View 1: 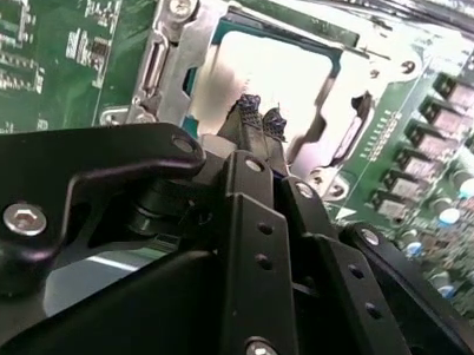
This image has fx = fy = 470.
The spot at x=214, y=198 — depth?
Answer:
0.112 m
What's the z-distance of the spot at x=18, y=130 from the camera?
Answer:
0.178 m
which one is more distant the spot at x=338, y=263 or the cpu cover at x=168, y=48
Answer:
the cpu cover at x=168, y=48
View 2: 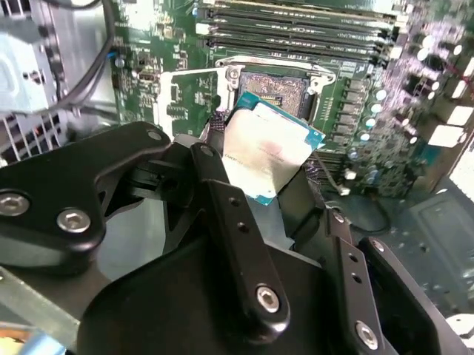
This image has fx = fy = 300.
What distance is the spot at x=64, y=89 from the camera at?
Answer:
0.283 m
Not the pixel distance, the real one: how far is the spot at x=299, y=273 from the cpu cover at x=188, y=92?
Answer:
0.218 m
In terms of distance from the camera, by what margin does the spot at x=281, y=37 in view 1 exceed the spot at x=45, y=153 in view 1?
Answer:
0.071 m
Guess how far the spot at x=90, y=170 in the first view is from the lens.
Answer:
0.087 m
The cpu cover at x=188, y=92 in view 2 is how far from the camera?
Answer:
0.265 m
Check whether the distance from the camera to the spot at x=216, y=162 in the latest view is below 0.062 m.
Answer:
no
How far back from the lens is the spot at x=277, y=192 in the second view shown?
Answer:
0.160 m
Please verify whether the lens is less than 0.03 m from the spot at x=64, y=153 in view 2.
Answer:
no
